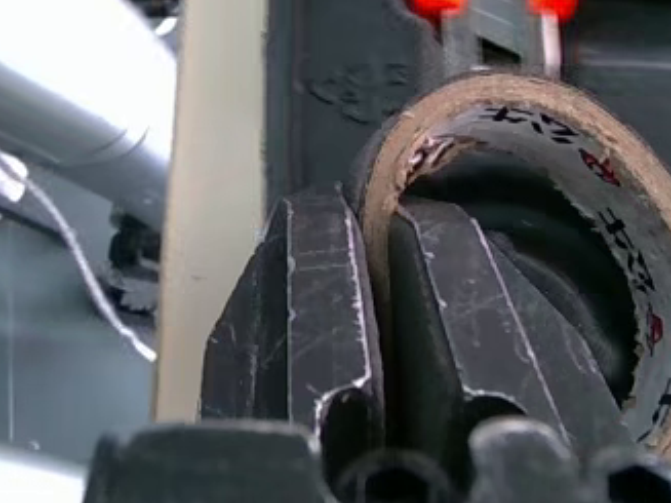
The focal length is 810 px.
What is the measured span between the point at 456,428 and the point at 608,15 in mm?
111

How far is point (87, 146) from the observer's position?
38.5 cm

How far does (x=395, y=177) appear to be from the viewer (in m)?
0.097

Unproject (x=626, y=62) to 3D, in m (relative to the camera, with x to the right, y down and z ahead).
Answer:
(0.047, -0.031, 0.131)

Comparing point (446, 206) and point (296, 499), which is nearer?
point (296, 499)

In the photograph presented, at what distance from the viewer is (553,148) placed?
0.370ft

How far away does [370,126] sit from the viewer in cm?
12.8

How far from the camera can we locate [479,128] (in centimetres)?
11.3

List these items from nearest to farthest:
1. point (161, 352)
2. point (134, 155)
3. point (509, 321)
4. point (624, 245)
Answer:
point (509, 321)
point (624, 245)
point (161, 352)
point (134, 155)

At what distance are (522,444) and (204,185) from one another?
10.6 centimetres

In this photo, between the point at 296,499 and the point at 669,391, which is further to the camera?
the point at 669,391

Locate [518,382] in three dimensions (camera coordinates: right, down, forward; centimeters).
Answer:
(1.4, 1.0, 6.4)

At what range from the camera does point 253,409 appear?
0.214 feet

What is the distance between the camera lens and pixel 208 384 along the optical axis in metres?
0.072

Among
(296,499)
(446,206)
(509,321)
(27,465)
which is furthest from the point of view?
(27,465)

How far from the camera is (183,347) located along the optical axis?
0.467 feet

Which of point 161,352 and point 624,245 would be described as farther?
point 161,352

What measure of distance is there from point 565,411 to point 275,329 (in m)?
0.024

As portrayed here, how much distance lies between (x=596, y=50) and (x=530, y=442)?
97mm

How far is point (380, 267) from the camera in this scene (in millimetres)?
86

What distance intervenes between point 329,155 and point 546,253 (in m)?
0.036

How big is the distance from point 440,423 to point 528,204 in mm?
66

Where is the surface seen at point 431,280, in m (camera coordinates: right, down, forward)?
(0.009, 0.002, 0.074)
